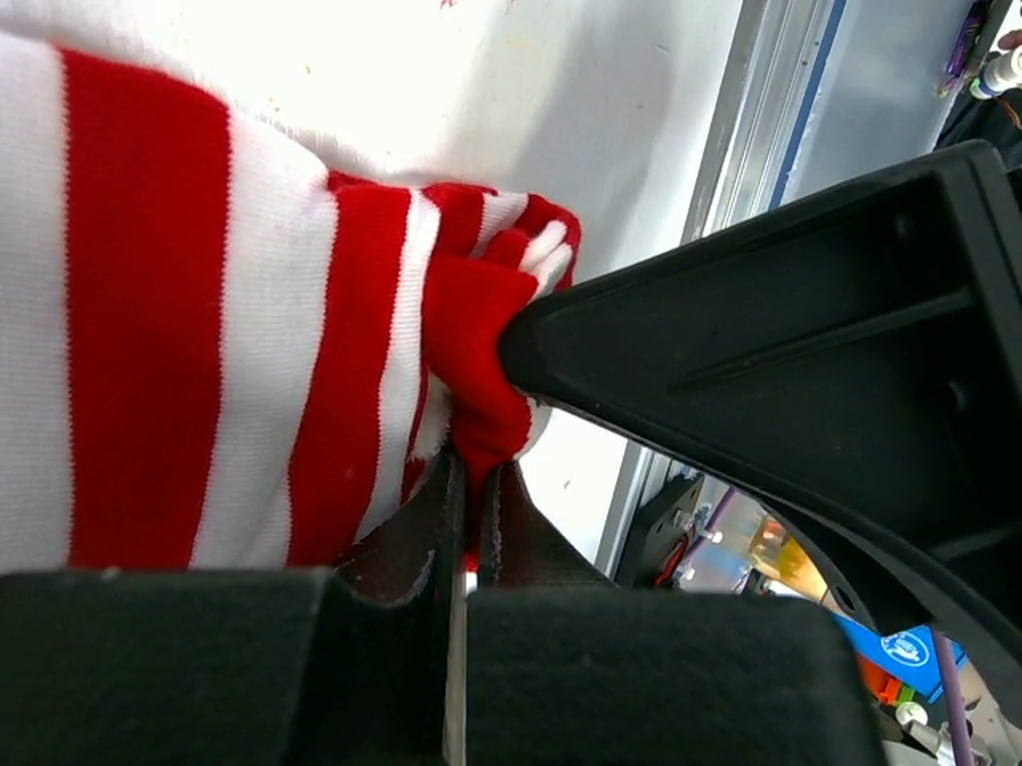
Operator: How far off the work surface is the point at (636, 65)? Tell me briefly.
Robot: Its height is 0.0 centimetres.
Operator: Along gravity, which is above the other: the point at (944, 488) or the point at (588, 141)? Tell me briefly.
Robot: It's the point at (944, 488).
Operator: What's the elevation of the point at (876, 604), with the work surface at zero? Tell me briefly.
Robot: It's 9.8 centimetres up.
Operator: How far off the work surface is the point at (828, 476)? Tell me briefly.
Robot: Its height is 7.9 centimetres.
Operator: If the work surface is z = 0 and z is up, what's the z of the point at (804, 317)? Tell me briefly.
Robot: Its height is 6.4 centimetres.
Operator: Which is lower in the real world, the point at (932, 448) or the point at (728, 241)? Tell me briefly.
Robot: It's the point at (728, 241).
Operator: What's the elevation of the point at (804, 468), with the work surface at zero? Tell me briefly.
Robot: It's 7.5 centimetres up.
